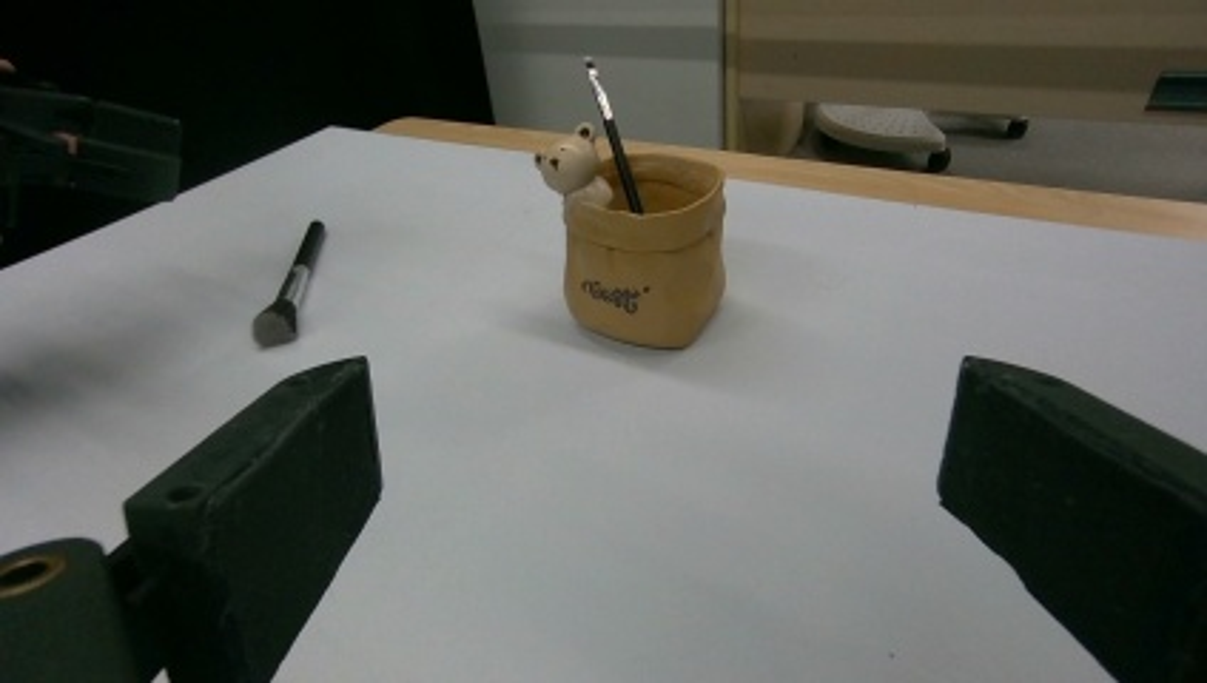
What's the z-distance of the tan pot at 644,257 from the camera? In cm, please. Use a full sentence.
Relative to the camera, the tan pot at 644,257 sits at a depth of 28.0 cm.
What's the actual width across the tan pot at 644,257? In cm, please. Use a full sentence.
The width across the tan pot at 644,257 works out to 7.4 cm.
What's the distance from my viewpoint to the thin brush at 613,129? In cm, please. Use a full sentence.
The camera is separated from the thin brush at 613,129 by 31.7 cm.
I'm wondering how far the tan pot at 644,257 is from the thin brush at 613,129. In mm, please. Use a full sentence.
The segment joining the thin brush at 613,129 and the tan pot at 644,257 has a length of 81 mm.
